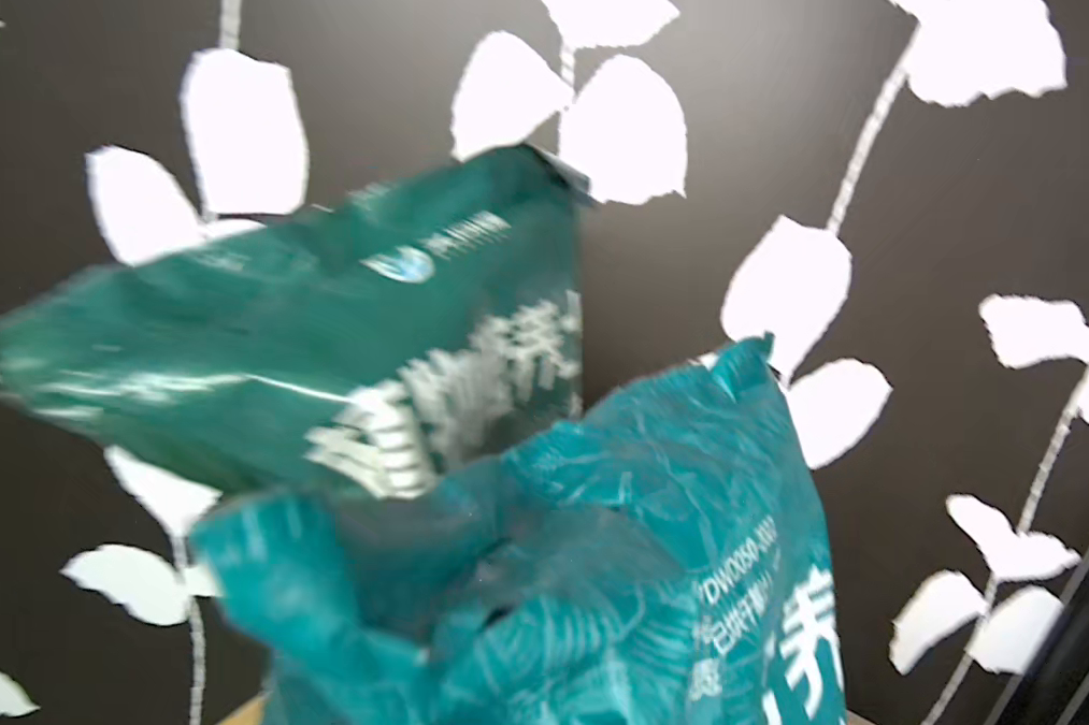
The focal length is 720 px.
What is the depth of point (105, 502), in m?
0.541
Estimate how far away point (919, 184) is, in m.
0.454
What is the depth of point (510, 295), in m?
0.253
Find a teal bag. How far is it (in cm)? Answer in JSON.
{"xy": [350, 347], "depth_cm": 19.1}
